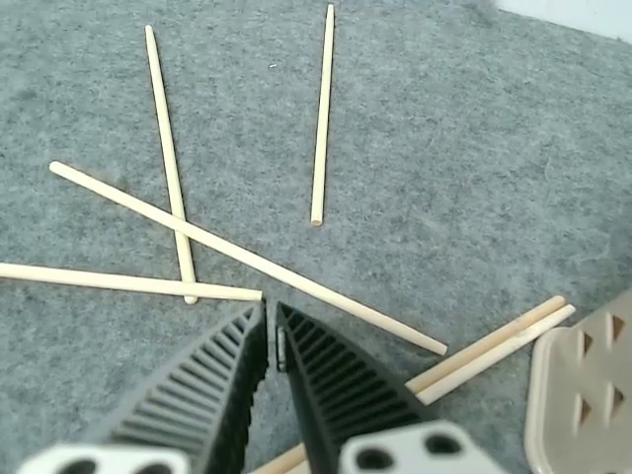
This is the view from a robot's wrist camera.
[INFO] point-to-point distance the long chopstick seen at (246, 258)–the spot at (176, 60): 0.14 m.
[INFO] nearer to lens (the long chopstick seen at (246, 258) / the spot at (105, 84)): The long chopstick seen at (246, 258).
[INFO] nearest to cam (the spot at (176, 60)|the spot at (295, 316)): The spot at (295, 316).
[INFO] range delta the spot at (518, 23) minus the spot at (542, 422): 0.16 m.
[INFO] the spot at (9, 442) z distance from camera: 0.15 m.
